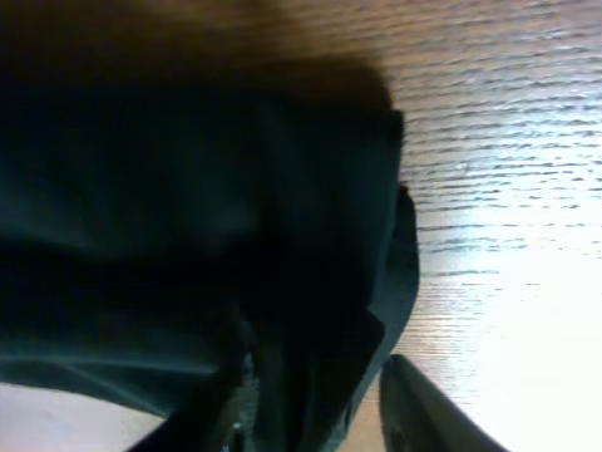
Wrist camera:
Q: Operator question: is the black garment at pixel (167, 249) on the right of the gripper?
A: nope
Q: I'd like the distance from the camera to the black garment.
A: 11.7 cm
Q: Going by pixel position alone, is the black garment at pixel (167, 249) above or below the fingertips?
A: above
